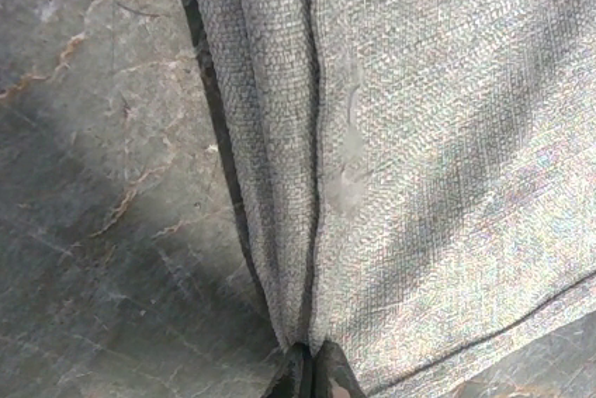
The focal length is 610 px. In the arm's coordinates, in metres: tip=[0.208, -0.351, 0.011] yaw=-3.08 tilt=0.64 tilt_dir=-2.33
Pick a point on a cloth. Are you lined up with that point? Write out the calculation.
Cloth: at (529, 114)
Where the gripper would land if lowered straight down: (306, 349)
Offset right in the picture ≈ 0.060 m
Offset up in the picture ≈ 0.052 m
Picture right, in the arm's axes = (cos(yaw), sin(yaw)) = (cos(-3.08), sin(-3.08)) = (-0.998, -0.062)
Picture up, in the arm's axes = (-sin(yaw), cos(yaw)) = (0.062, -0.998)
Move = offset right × picture right + offset up × picture up = 0.060 × (-0.998, -0.062) + 0.052 × (0.062, -0.998) = (-0.057, -0.056) m
New position = tip + move = (0.208, -0.351) + (-0.057, -0.056) = (0.151, -0.407) m
Length of the move = √((-0.057)² + (-0.056)²) = 0.080 m
Lined up (within 0.02 m)? 0.080 ≥ 0.02, so no
